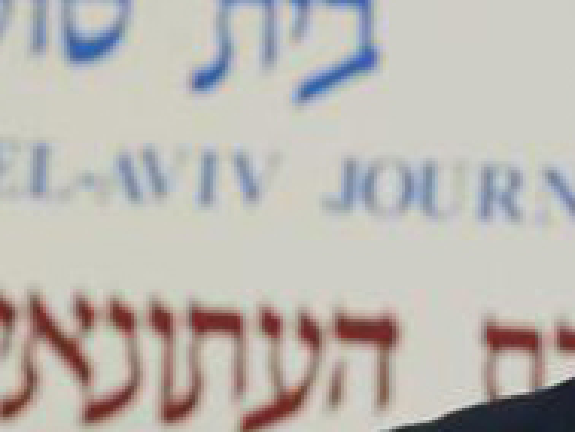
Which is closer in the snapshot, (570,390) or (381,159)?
(570,390)

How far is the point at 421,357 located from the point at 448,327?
0.19ft

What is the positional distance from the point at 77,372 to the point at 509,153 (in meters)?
0.69

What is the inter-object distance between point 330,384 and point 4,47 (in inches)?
25.9

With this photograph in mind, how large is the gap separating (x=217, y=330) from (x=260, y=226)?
0.52 feet

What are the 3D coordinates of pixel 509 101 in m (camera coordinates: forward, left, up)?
(7.79, -0.30, 0.15)

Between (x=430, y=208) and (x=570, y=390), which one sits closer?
(x=570, y=390)

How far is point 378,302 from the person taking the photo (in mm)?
7867

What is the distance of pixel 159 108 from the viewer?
26.1 feet

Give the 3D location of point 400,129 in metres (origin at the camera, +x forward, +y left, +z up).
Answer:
(7.85, -0.15, 0.12)

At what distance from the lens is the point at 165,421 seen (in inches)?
315

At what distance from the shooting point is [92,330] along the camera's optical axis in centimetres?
799

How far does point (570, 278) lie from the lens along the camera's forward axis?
7780 mm

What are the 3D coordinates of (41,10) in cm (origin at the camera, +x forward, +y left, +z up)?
(801, 34, 28)

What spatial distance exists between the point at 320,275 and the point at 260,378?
168 millimetres

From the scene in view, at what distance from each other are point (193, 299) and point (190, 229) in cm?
10

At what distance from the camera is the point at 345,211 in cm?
787

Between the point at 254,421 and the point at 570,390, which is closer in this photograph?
the point at 570,390

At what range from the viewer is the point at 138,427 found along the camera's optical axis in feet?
26.2

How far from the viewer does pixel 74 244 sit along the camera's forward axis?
26.3ft

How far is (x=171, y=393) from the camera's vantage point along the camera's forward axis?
799 centimetres
